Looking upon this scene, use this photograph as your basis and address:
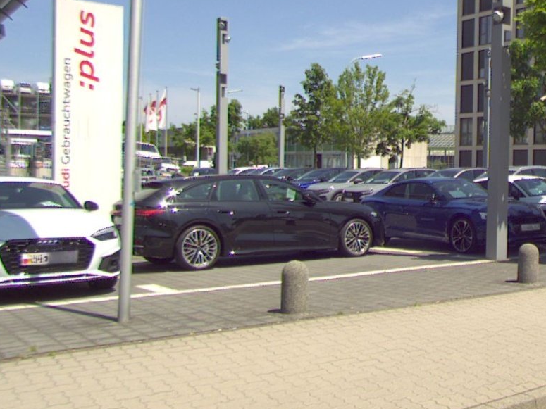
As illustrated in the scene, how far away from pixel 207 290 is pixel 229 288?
0.81 feet

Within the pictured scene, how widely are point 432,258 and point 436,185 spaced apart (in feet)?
8.42

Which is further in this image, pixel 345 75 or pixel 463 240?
pixel 345 75

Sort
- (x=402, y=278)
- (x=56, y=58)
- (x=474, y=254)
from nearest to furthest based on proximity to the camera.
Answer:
(x=402, y=278), (x=474, y=254), (x=56, y=58)

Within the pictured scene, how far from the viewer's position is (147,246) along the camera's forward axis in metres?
10.8

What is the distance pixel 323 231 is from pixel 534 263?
3.64 metres

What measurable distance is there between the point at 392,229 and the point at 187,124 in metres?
67.0

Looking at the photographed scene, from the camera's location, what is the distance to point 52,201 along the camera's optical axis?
387 inches

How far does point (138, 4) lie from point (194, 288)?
3487mm

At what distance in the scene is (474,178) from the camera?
14088 mm

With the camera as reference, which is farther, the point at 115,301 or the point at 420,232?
the point at 420,232

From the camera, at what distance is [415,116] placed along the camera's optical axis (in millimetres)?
40667

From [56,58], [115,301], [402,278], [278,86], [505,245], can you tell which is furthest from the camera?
[278,86]

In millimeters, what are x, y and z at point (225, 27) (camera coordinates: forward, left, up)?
(20405, 1270, 4842)

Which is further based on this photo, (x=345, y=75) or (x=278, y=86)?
(x=278, y=86)

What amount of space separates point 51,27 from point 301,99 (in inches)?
1529

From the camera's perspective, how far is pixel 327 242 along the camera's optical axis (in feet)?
39.7

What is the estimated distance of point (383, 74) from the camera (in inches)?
1424

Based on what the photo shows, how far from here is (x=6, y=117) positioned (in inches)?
898

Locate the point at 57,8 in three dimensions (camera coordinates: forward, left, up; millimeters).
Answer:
(13014, 3634, 3288)

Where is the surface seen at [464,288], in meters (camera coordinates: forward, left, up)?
(7.81, -2.19, -0.94)

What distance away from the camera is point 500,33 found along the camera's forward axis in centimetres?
1084

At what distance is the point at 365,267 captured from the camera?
1035 centimetres
